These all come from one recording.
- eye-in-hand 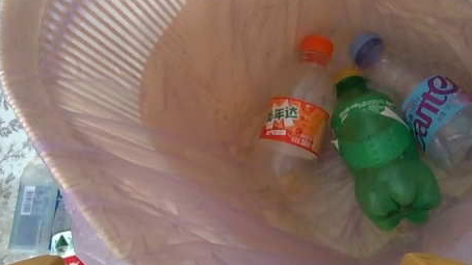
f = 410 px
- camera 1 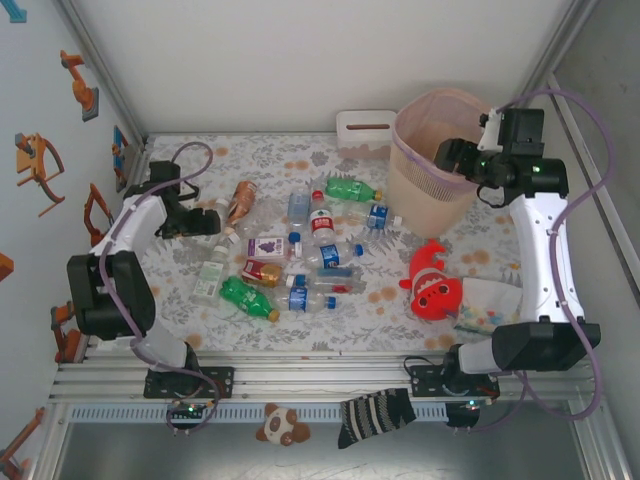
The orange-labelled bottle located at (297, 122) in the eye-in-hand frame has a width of 6 centimeters.
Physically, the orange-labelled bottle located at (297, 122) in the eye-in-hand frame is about 15 centimeters in length.
